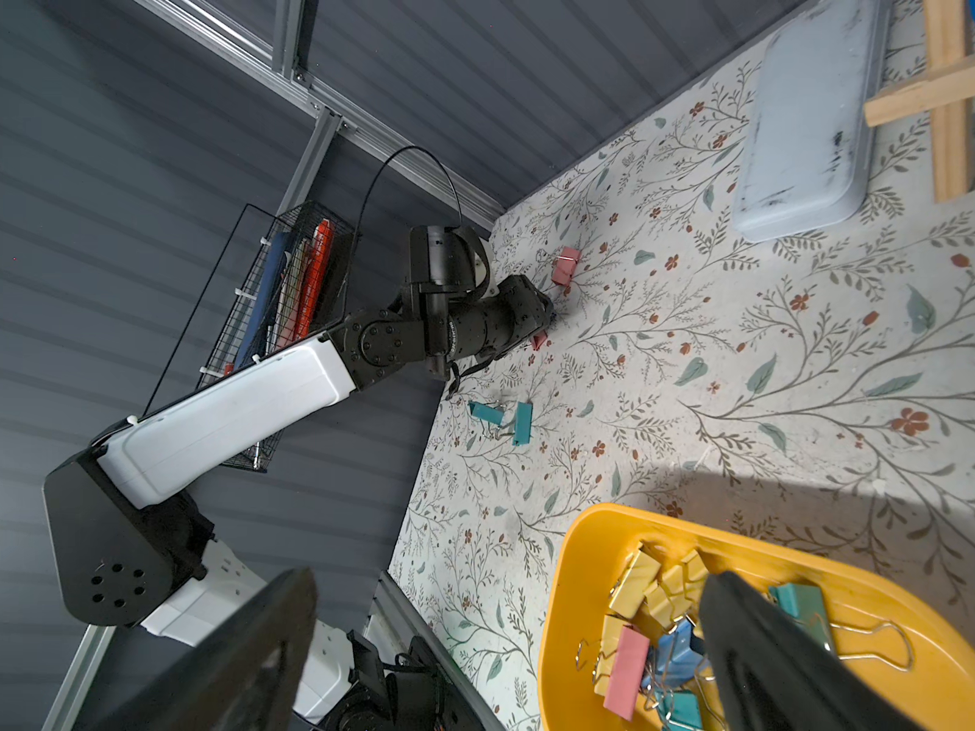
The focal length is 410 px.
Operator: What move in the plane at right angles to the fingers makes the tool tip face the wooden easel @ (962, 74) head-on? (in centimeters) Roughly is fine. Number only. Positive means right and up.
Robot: (+22, +11)
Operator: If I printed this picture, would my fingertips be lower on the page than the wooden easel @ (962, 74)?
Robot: yes
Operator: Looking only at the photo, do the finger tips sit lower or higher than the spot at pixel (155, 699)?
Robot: higher
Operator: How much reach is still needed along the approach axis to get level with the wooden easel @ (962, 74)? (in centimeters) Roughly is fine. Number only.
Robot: 18
